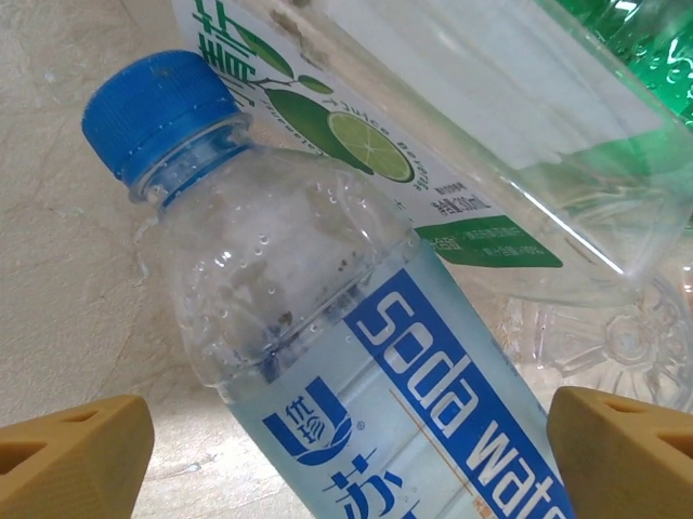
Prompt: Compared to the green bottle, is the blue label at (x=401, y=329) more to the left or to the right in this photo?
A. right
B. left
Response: B

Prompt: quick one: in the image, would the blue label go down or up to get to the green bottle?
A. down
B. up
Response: B

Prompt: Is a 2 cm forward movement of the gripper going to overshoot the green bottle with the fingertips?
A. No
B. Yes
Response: A

